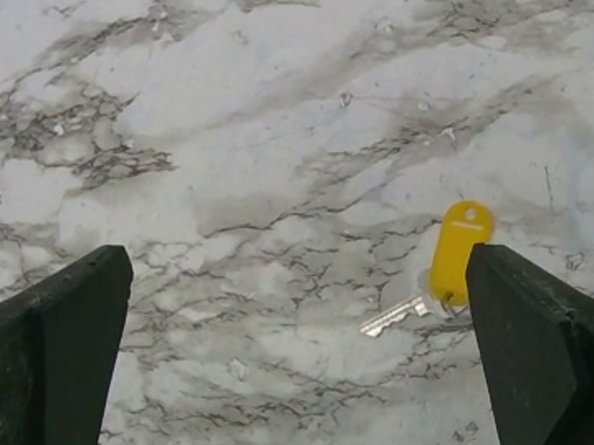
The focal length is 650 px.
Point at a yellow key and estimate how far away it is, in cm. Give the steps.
Pixel: (469, 222)
Edge pixels: (440, 300), (476, 202)
Size in pixels = √((476 - 440)² + (300 - 202)²) = 104 px
Actual size ≈ 4.7 cm
Distance = focal length × actual size / size in pixels = 650 × 4.7 / 104 = 29.4 cm
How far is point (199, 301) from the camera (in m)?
0.331
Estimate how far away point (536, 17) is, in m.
0.319
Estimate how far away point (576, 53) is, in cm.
30.6
